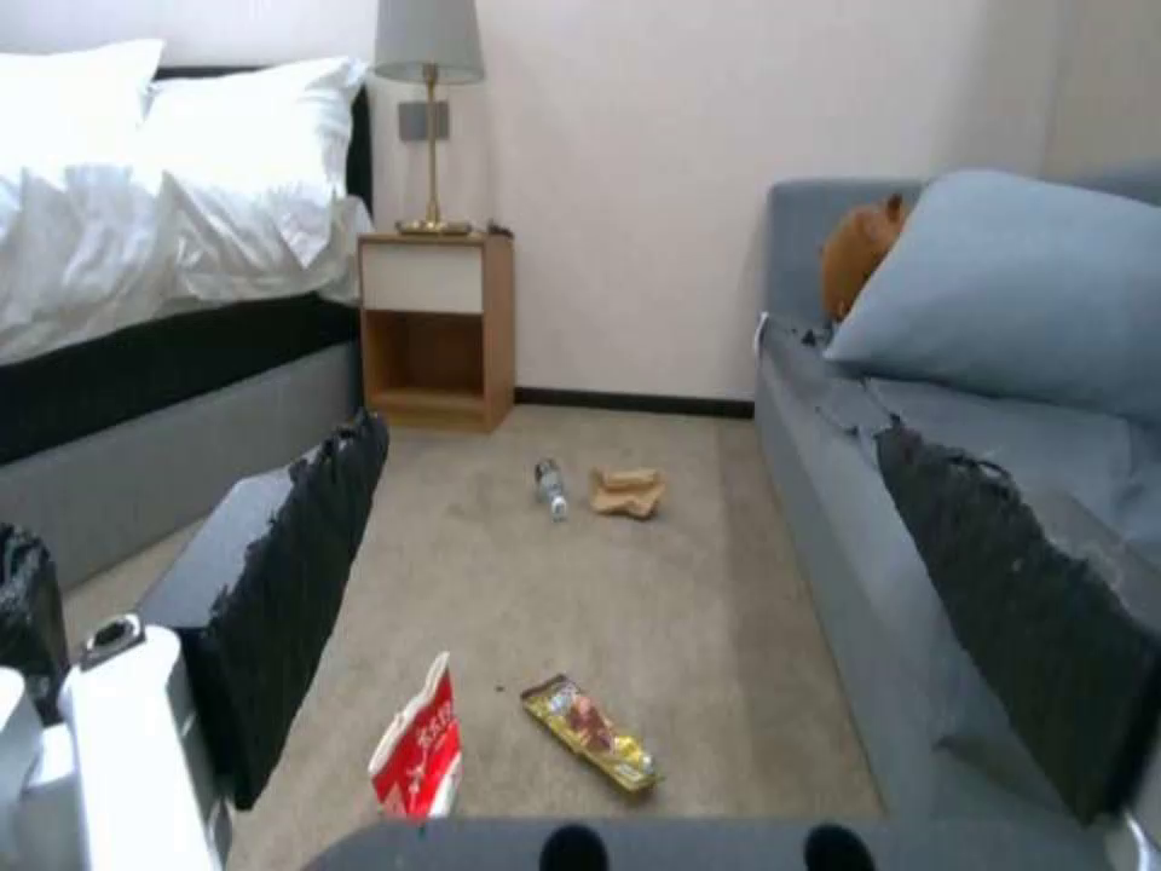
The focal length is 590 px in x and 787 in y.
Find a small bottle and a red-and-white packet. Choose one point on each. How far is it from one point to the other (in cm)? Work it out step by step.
Small bottle: at (550, 482), depth: about 133.5 cm
Red-and-white packet: at (417, 763), depth: about 63.9 cm
Offset in the image plane: about 22.2 cm
Depth offset = 133.5 - 63.9 = 69.6 cm
Distance = sqrt(offset in the image plane^2 + depth offset^2) = sqrt(22.2^2 + 69.6^2) = 73.1 cm
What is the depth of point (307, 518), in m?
0.080
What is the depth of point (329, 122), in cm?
183.8
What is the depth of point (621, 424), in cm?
190.9
